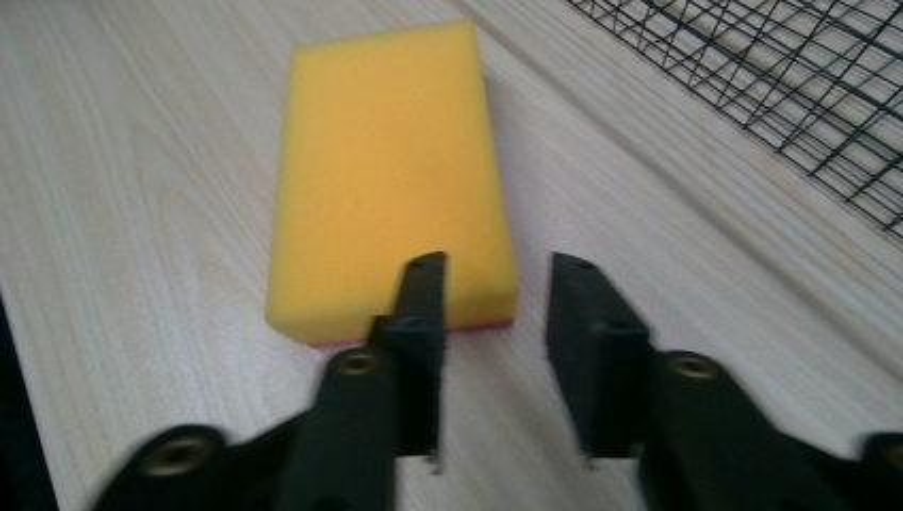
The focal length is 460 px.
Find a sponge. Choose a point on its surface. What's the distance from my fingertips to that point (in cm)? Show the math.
Where the fingertips would meet: at (487, 291), depth ≈ 11.2 cm
Sponge: at (390, 194), depth ≈ 13.8 cm
Forward = object depth - fingertip depth = 13.8 - 11.2 = 2.6 cm
Right of the fingertips ≈ -2.7 cm
Down from the fingertips ≈ -2.7 cm
Total distance = √(forward² + right² + down²) = √(2.6² + (-2.7)² + (-2.7)²) = 4.6 cm
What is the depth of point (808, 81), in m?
0.172
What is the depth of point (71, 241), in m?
0.182
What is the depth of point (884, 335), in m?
0.134
